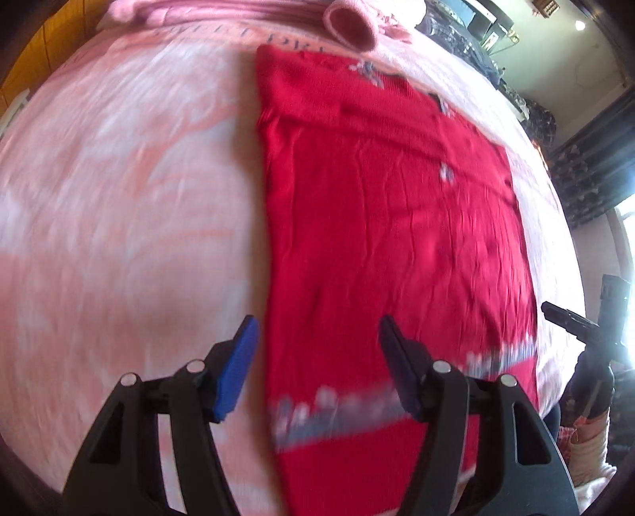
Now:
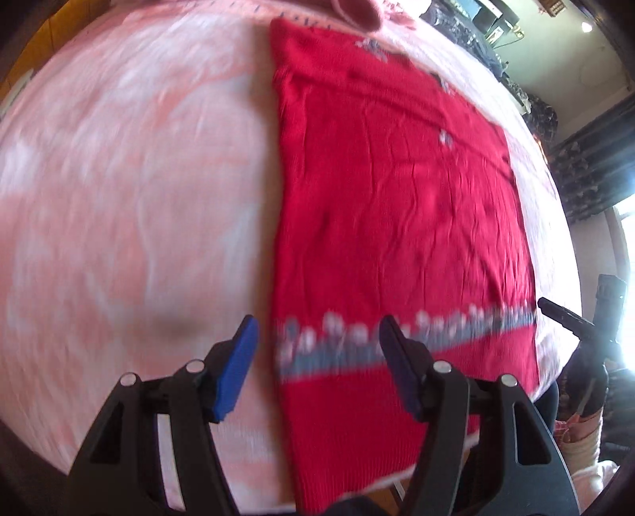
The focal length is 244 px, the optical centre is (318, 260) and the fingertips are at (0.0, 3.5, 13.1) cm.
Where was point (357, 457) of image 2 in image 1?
[352, 504]
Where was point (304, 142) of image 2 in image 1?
[293, 203]
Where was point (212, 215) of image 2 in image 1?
[199, 302]
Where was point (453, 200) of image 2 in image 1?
[453, 246]
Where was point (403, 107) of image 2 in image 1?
[400, 142]
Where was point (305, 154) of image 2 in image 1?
[293, 218]
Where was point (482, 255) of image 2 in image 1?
[482, 300]
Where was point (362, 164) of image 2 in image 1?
[356, 222]
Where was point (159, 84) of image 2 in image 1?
[138, 136]
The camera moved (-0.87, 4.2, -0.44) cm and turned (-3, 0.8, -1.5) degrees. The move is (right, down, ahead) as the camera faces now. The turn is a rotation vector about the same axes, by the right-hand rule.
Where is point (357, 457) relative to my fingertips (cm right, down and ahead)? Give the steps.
In image 1: (352, 504)
Lens distortion: too large to triangulate
Depth by eye ≈ 13.0 cm
Right of the camera ≈ 2.8 cm
Down from the camera ≈ 14.0 cm
From the fingertips = (right, down, depth) − fingertips = (2.8, 14.0, 13.0) − (0.0, 3.5, 13.1) = (2.8, 10.5, -0.1) cm
Would closing now pinch that exact spot? no
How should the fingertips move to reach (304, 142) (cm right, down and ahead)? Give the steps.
In image 1: (293, 203)
Lens distortion: too large to triangulate
Depth by eye ≈ 17.3 cm
Right of the camera ≈ -1.1 cm
Down from the camera ≈ -9.2 cm
From the fingertips = (right, down, depth) − fingertips = (-1.1, -9.2, 17.3) − (0.0, 3.5, 13.1) = (-1.1, -12.7, 4.2) cm
Would closing now pinch that exact spot? no
